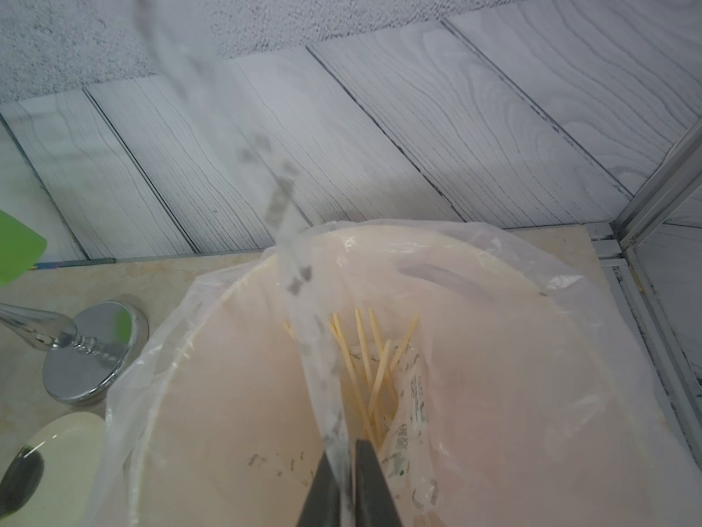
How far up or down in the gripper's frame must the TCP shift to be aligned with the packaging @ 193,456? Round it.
The gripper should go 2in down.

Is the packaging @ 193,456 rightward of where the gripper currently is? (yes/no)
No

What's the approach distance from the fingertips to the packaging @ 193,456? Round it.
Around 1in to go.

